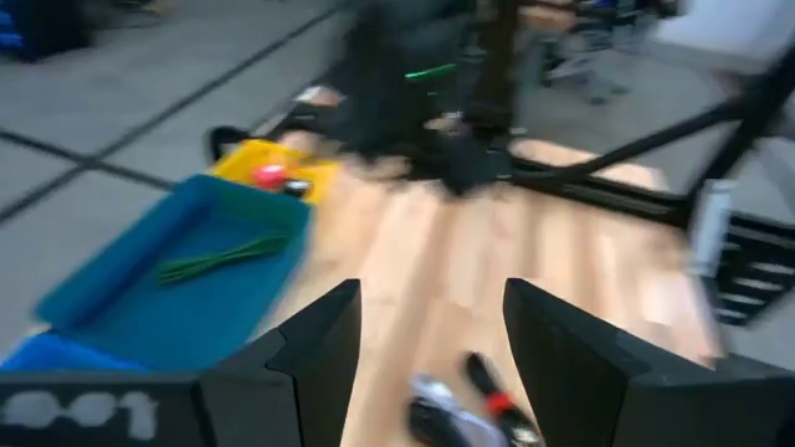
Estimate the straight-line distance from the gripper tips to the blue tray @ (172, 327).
44.3 centimetres.
